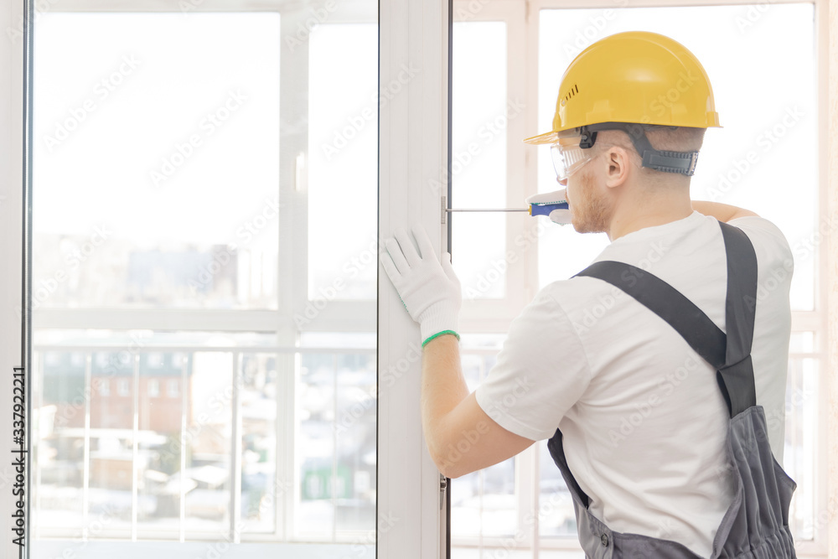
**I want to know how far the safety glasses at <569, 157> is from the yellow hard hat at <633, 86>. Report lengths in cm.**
14.1

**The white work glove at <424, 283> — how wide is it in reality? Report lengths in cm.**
9.3

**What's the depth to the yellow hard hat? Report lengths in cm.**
107.5

